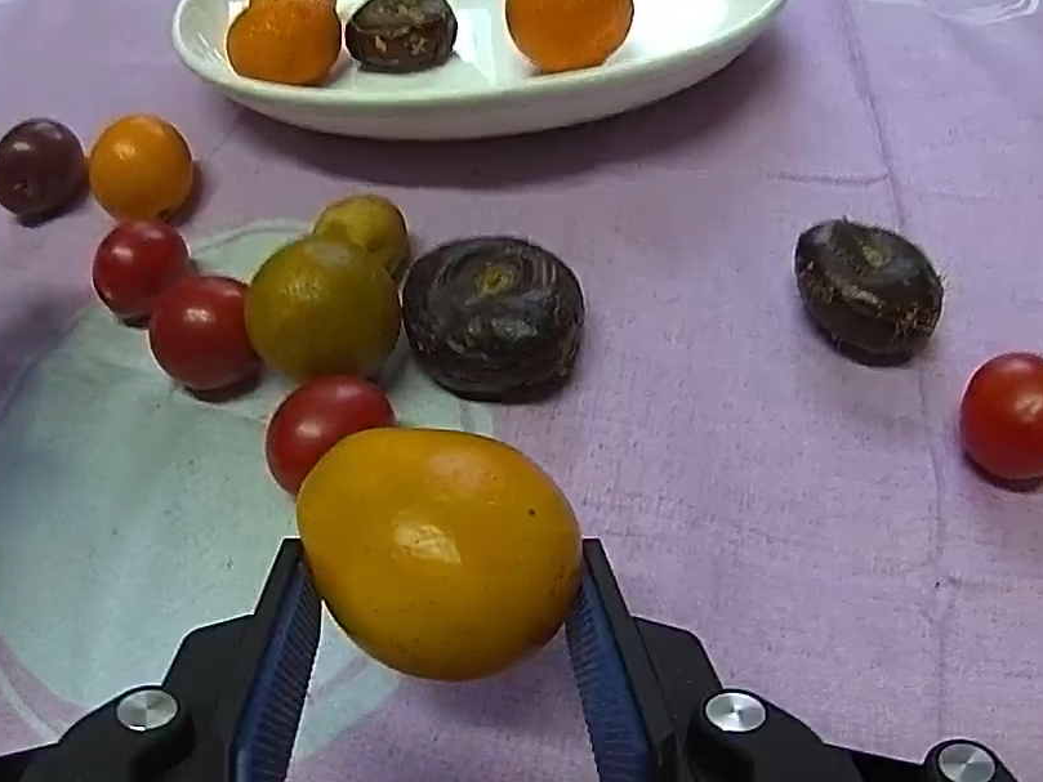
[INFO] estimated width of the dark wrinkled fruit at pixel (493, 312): 43 mm
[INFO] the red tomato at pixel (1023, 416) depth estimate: 140 mm
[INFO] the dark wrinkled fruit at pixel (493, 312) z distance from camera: 184 mm
